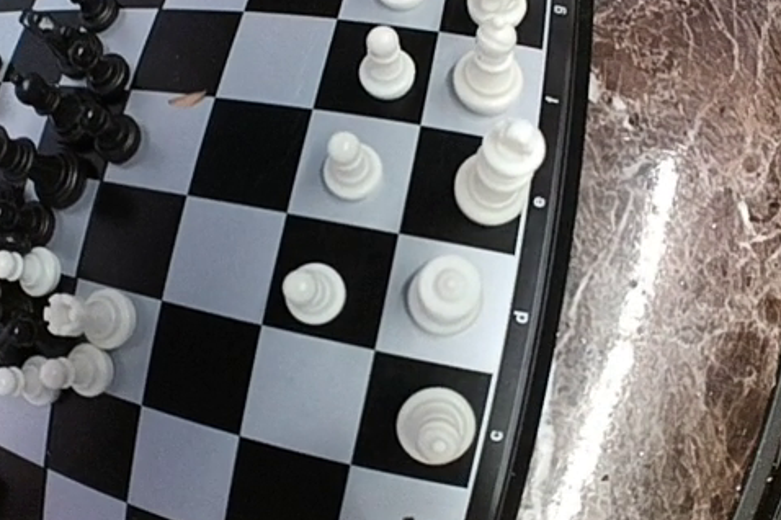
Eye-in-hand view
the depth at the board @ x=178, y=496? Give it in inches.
about 5.7 in
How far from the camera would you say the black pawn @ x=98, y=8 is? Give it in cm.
about 16.6 cm
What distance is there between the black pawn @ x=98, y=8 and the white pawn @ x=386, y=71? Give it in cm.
about 10.5 cm
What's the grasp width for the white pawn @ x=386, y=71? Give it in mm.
about 14 mm
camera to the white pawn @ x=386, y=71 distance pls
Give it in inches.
about 5.8 in
